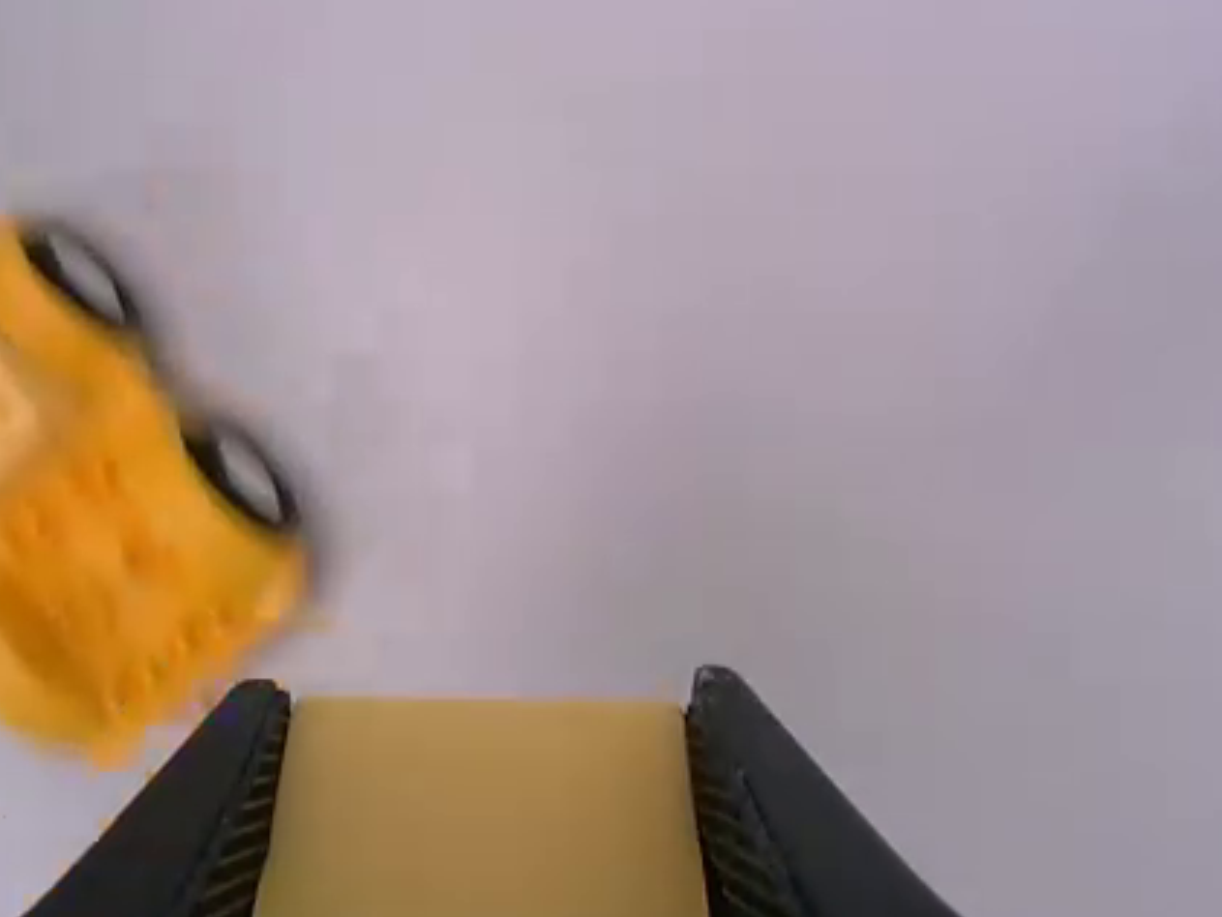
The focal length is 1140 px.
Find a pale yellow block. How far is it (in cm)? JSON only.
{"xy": [500, 845], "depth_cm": 8.2}
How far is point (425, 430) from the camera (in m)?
0.216
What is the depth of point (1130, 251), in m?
0.201
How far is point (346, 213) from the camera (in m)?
0.220
